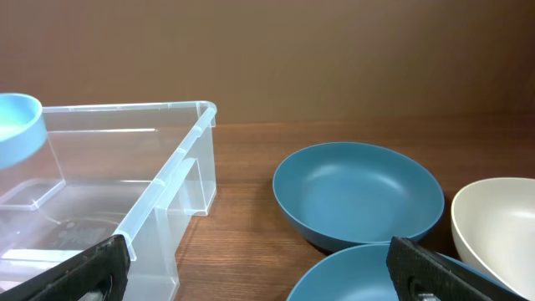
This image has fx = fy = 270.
From fingertips to the container at pixel (118, 176), what's the distance?
A: 60 centimeters B: 43 centimeters C: 22 centimeters D: 30 centimeters
B
From fingertips to the blue bowl at pixel (359, 196), what's the distance?
A: 32 centimeters B: 69 centimeters
A
